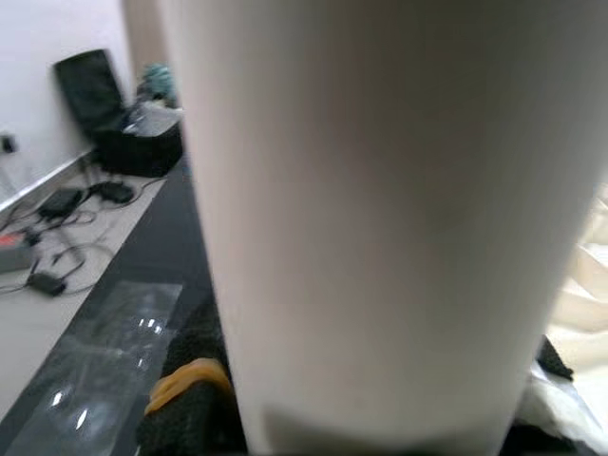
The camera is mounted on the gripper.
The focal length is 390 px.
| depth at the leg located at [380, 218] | 45 mm |
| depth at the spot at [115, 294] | 307 mm |
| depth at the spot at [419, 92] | 41 mm |
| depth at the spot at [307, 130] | 44 mm |
